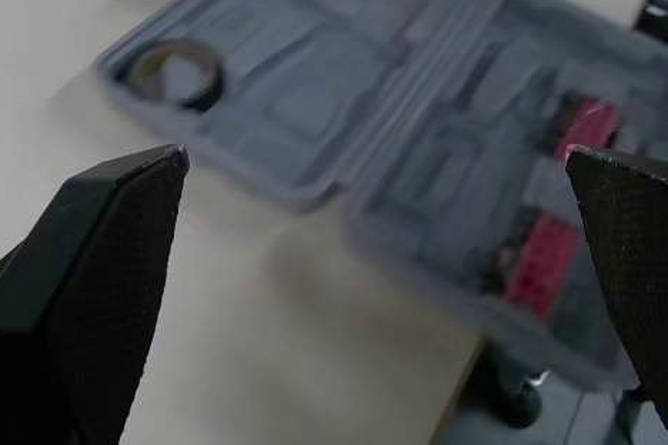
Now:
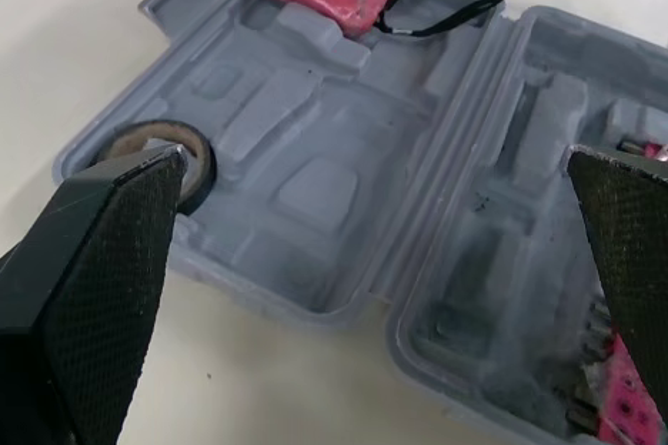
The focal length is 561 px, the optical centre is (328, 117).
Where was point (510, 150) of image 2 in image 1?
[469, 92]
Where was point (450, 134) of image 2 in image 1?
[419, 72]
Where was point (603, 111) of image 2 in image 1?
[554, 69]
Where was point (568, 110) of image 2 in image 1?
[524, 65]
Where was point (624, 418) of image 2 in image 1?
[525, 288]
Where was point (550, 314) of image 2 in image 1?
[482, 216]
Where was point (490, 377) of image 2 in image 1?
[425, 253]
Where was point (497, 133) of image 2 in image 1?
[459, 76]
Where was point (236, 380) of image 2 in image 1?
[225, 235]
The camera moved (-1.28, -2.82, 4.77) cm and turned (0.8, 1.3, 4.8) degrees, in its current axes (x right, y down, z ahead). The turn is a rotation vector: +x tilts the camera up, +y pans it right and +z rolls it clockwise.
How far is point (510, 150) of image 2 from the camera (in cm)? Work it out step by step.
Match in image 1: (469, 92)
Lens distortion: small
With the camera's turn undone = (469, 92) rotated by (-0.8, -1.3, -4.8) degrees = (453, 89)
Shift in y = 89 - 150 = -61 px
Pixels from centre = 89 - 117 = -28 px
Depth = (focal length · move down - pixels from centre · move ahead) / shift = (561 · (-2.82) - (-28) · 4.77) / (-61) = (-1582.02 - (-133.56)) / (-61) = -1448.46 / (-61) = 23.7 cm
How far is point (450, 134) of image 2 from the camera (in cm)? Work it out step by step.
Match in image 1: (419, 72)
Lens distortion: small
With the camera's turn undone = (419, 72) rotated by (-0.8, -1.3, -4.8) degrees = (402, 73)
Shift in y = 73 - 134 = -61 px
Pixels from centre = 73 - 117 = -44 px
Depth = (focal length · move down - pixels from centre · move ahead) / shift = (561 · (-2.82) - (-44) · 4.77) / (-61) = (-1582.02 - (-209.88)) / (-61) = -1372.14 / (-61) = 22.5 cm
